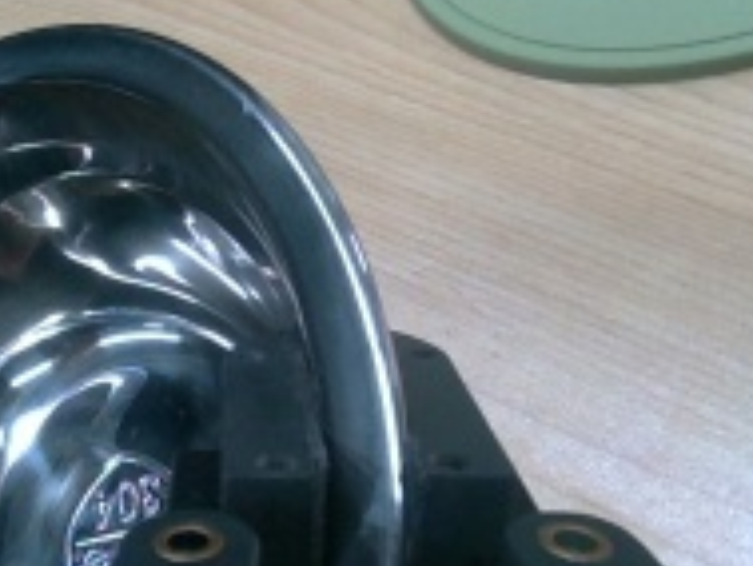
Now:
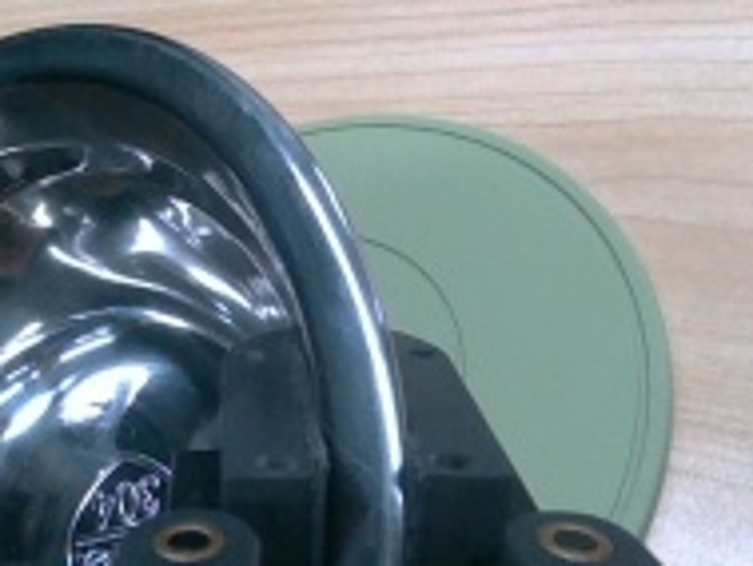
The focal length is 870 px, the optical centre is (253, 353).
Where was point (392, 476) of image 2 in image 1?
moved
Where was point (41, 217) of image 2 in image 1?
moved
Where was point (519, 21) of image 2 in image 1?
out of view
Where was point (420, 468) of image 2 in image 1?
on the gripper
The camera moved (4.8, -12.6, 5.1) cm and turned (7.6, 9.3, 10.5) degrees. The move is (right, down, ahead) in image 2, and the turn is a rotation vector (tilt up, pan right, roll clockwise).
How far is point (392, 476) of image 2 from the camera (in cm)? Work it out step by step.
Same point in image 1: it moved, so can't triangulate
Estimated depth ≈ 8.0 cm
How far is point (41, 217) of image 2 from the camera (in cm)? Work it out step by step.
Same point in image 1: it moved, so can't triangulate
Estimated depth ≈ 17.1 cm
